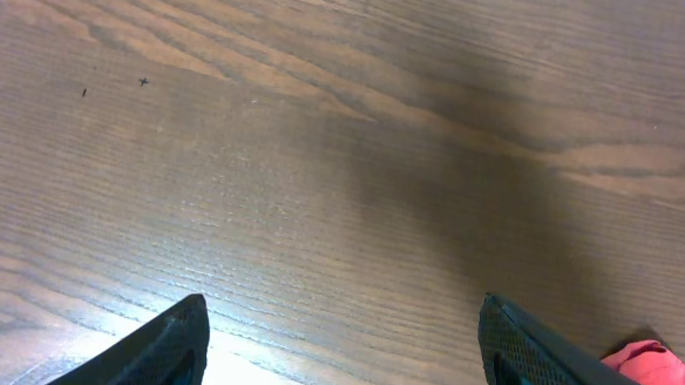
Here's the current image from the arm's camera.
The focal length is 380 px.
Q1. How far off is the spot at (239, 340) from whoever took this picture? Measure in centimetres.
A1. It's about 23.3 centimetres away.

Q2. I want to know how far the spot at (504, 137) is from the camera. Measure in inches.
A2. I'd estimate 11.0 inches.

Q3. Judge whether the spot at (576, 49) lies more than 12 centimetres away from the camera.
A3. Yes.

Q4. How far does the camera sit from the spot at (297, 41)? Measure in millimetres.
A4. Around 273 millimetres.

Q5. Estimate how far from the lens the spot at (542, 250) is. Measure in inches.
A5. 10.5 inches or so.

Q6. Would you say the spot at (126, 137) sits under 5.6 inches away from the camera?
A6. No.

